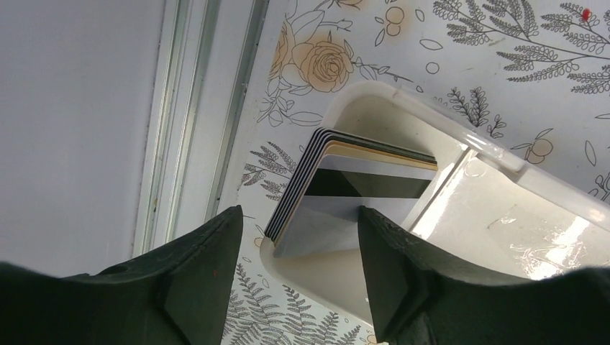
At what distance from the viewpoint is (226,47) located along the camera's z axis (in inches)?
7.73

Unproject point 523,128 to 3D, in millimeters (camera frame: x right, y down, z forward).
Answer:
(110, -24, 156)

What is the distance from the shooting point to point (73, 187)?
21.1 centimetres

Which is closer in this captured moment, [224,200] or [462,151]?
[462,151]

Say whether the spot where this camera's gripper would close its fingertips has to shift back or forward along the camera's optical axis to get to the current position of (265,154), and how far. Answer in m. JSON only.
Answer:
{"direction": "forward", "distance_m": 0.044}

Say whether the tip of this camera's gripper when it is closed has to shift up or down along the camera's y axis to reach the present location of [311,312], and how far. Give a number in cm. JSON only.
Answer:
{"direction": "down", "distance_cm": 8.0}

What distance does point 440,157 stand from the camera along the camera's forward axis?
0.536 ft

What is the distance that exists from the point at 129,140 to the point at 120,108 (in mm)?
32

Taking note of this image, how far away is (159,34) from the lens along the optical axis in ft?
0.758

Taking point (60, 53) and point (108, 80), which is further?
point (108, 80)

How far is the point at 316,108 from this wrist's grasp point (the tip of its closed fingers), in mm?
63

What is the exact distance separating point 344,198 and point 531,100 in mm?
108

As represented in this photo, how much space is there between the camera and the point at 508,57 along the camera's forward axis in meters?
0.148

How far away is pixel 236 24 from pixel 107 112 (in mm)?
112

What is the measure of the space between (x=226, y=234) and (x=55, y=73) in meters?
0.144

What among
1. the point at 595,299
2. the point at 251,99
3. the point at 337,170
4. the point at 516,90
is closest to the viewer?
the point at 595,299

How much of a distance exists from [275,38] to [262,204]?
0.103 meters

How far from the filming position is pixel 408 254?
87 millimetres

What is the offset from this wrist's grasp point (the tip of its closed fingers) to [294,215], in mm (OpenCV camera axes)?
(-2, -4, -30)

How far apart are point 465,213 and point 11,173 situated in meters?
0.249

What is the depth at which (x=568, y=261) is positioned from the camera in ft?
0.545

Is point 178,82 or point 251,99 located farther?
point 178,82

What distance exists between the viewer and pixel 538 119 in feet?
0.501

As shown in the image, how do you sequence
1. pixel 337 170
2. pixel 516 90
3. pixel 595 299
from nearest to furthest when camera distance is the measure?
1. pixel 595 299
2. pixel 337 170
3. pixel 516 90

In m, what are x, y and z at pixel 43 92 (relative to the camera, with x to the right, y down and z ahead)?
(-0.143, -0.045, 0.166)

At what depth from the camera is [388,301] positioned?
3.82 inches

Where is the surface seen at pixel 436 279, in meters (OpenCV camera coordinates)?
(0.028, 0.022, 0.065)
